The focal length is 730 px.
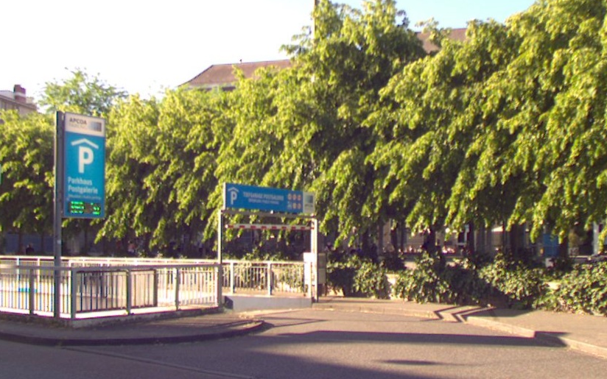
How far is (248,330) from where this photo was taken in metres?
13.1

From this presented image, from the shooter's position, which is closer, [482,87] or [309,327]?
[309,327]

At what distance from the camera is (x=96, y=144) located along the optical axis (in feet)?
47.7

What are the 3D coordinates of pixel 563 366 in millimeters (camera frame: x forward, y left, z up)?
(9808, -3385, -2258)

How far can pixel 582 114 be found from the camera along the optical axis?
47.2 ft

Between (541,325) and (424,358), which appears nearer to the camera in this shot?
(424,358)

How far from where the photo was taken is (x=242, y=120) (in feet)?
79.7

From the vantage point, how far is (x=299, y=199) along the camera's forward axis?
18.9 m

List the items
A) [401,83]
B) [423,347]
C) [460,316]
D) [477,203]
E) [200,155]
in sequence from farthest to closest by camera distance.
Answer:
[200,155] > [401,83] > [477,203] > [460,316] > [423,347]

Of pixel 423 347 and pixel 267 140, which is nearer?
pixel 423 347

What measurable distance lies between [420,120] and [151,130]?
518 inches

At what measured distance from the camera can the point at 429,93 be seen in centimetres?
1701

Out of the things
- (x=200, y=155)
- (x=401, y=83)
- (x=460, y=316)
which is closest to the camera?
(x=460, y=316)

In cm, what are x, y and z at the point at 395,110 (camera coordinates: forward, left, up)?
(1952, -235, 197)

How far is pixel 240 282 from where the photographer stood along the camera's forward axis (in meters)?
20.9

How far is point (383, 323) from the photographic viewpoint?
49.3ft

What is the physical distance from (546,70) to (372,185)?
216 inches

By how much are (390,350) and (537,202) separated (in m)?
6.28

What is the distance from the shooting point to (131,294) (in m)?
14.2

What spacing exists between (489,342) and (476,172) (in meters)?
5.45

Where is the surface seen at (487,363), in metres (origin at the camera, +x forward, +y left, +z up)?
(10.18, -2.50, -2.32)

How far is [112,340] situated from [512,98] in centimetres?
994

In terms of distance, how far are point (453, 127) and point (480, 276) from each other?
3.48 m
